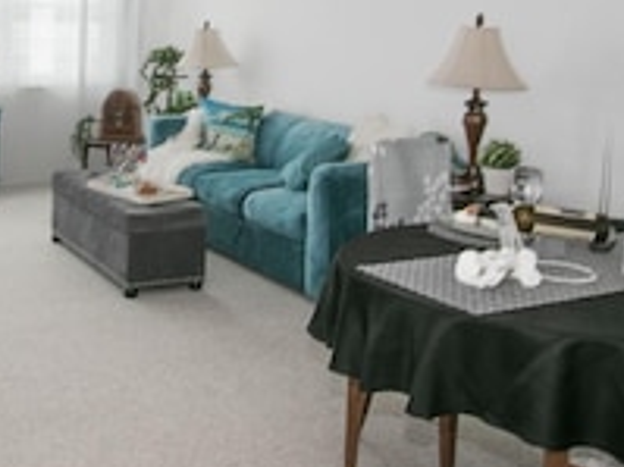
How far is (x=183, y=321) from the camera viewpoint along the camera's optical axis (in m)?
4.43

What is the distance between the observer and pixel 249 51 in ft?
23.0

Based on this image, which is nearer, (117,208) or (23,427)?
(23,427)

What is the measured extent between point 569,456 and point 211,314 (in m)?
2.55

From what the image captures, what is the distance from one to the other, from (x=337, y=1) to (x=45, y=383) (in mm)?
3345

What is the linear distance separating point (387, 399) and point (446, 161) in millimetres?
912

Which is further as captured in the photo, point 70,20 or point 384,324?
point 70,20

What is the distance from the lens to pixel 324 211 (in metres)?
4.63

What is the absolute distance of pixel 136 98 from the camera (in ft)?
24.9

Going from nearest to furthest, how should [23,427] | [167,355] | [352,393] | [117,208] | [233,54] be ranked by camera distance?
[352,393] → [23,427] → [167,355] → [117,208] → [233,54]

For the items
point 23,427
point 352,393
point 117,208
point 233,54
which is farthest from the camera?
point 233,54

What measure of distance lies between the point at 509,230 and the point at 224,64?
4.59 metres

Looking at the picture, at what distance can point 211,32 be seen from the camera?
6.85m

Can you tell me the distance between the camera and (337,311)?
8.53 feet

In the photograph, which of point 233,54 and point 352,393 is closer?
point 352,393

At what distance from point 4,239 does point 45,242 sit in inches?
10.1

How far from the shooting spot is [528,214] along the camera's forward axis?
2.65 metres

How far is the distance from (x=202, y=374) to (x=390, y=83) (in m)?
2.45

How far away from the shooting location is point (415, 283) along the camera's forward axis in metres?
2.39

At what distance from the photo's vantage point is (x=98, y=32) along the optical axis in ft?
24.9

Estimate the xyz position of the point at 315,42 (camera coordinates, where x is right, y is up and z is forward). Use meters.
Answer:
(0.00, 1.21, 6.28)

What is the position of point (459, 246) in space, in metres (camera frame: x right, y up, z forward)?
(0.39, -0.03, 2.77)

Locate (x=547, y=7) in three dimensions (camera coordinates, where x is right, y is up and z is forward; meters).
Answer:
(1.06, 1.04, 4.69)
